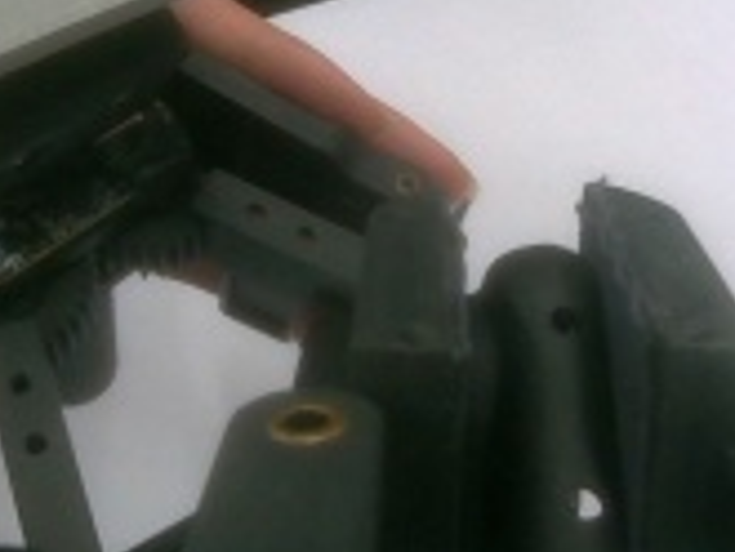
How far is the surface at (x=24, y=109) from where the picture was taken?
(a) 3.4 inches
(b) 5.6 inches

b

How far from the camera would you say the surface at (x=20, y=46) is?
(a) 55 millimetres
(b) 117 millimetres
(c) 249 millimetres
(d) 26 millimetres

b

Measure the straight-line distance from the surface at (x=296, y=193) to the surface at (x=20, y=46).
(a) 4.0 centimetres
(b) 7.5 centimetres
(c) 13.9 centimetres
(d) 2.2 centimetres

b

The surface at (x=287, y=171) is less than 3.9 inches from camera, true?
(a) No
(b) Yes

a

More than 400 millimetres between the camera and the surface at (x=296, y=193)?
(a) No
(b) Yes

a

